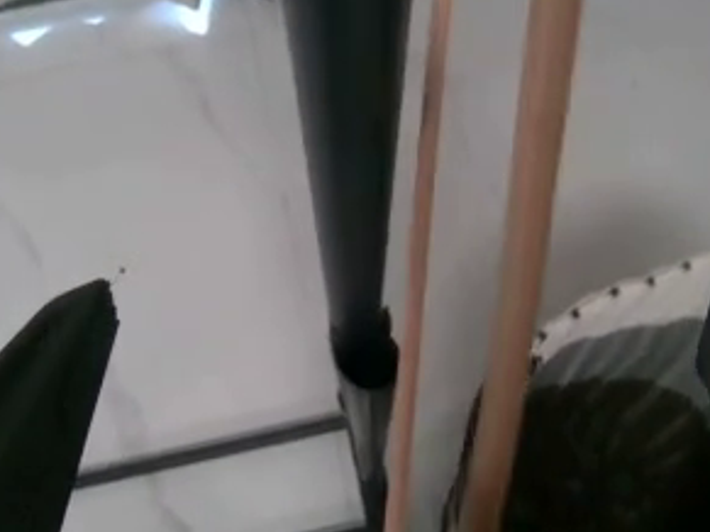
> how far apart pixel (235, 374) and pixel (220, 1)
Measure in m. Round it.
0.57 m
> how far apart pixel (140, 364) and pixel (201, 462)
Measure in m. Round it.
0.16 m
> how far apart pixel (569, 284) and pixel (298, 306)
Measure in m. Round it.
0.38 m
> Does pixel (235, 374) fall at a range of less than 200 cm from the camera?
yes
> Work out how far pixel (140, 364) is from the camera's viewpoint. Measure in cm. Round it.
106 cm
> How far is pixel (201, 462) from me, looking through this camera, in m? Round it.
1.02 m
